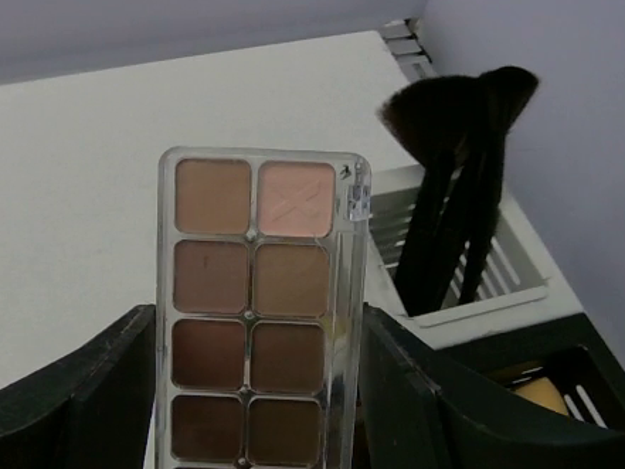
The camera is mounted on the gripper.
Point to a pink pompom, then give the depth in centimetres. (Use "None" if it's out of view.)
None
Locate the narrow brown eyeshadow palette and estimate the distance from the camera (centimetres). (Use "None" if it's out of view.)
(250, 328), 13.3 cm
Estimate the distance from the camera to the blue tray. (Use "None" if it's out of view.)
None
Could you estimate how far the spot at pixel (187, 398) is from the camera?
about 13.4 cm
